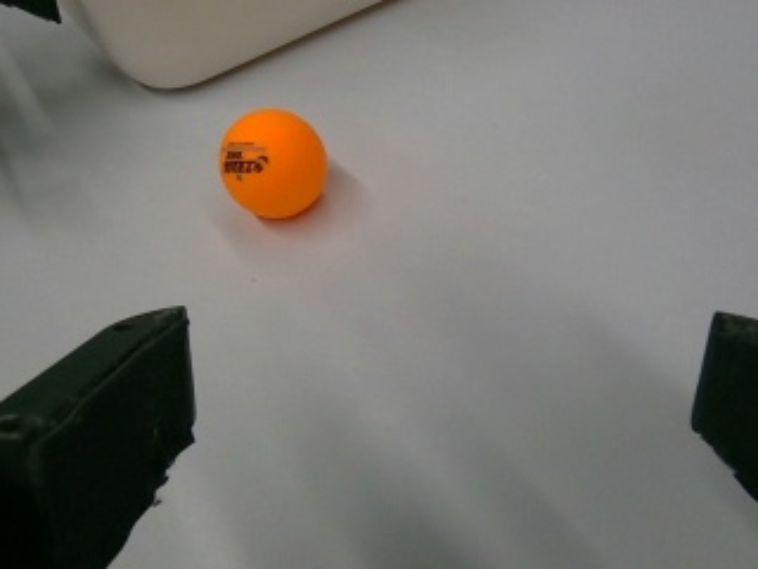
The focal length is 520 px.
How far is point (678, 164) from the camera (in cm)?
20.1
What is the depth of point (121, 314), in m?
0.185
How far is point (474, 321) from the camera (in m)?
0.168
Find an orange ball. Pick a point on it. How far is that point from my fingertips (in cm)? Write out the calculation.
Where the fingertips would meet: at (430, 314), depth ≈ 11.2 cm
Orange ball: at (273, 160), depth ≈ 17.9 cm
Forward = object depth - fingertip depth = 17.9 - 11.2 = 6.7 cm
Right of the fingertips ≈ -4.9 cm
Down from the fingertips ≈ -5.0 cm
Straight-line distance = sqrt(forward^2 + right^2 + down^2) = sqrt(6.7^2 + (-4.9)^2 + (-5.0)^2) = 9.7 cm
